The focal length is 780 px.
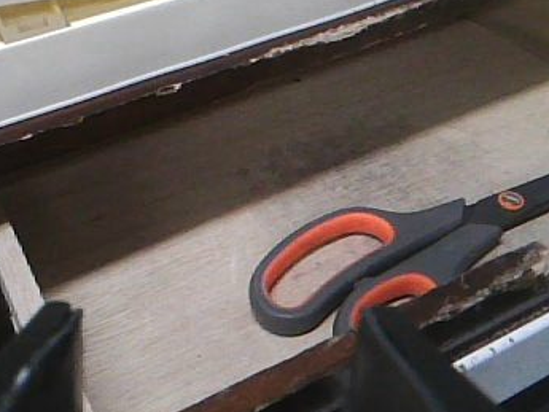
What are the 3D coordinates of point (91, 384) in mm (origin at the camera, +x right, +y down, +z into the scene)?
(-65, 62, 280)

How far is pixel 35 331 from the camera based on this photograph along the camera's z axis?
9.9cm

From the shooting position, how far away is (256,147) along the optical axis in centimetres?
37.9

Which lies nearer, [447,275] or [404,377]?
[404,377]

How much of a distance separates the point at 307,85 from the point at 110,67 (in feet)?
0.576

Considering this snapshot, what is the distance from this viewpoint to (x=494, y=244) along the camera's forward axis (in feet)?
1.062

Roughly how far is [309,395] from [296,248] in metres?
0.124

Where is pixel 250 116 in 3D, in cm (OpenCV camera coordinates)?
(-1.2, -4.5, 39.8)

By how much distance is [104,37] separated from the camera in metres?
0.252

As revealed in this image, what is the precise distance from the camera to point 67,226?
338mm

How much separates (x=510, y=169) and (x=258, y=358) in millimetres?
154

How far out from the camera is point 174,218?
0.342 metres

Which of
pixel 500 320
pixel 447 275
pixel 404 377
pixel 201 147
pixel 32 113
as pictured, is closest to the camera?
pixel 404 377

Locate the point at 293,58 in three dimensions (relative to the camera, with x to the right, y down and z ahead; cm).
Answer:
(0.7, -5.5, 29.2)

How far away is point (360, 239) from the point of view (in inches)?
13.08

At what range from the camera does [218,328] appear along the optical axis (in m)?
0.297

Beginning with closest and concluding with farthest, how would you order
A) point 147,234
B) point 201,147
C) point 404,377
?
point 404,377
point 147,234
point 201,147

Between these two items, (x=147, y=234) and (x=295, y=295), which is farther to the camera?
(x=147, y=234)

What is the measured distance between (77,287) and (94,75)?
0.314 feet

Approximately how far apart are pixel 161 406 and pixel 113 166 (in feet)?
0.439

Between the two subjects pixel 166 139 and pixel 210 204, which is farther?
pixel 166 139

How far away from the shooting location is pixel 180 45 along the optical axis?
0.885 feet

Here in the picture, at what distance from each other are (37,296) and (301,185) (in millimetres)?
152
